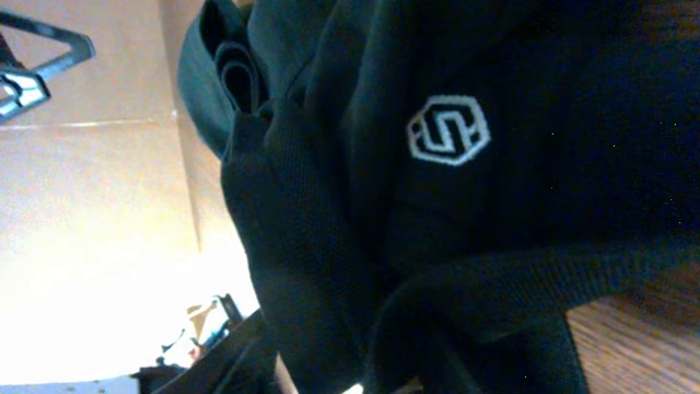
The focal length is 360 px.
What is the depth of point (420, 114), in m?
0.090
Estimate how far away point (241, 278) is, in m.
0.523
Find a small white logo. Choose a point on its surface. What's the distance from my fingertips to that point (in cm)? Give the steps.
Where the fingertips would meet: pixel (346, 326), depth ~ 9.5 cm
Small white logo: pixel (448, 127), depth ~ 8.7 cm
Ahead = object depth - fingertip depth = 8.7 - 9.5 = -0.8 cm
Right of the fingertips ~ 2.5 cm
Down from the fingertips ~ -5.1 cm
Total distance = sqrt(ahead**2 + right**2 + down**2) = sqrt((-0.8)**2 + 2.5**2 + (-5.1)**2) = 5.7 cm
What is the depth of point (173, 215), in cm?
92.9
